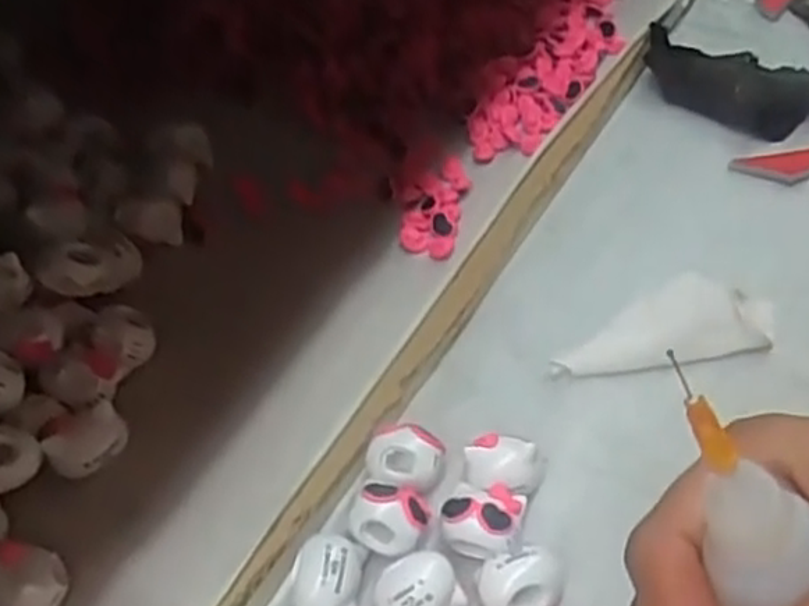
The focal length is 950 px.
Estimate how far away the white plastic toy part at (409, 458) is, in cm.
31.8
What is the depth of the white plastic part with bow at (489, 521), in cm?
30.2
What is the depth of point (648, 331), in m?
0.35
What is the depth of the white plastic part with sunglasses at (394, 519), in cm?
30.1
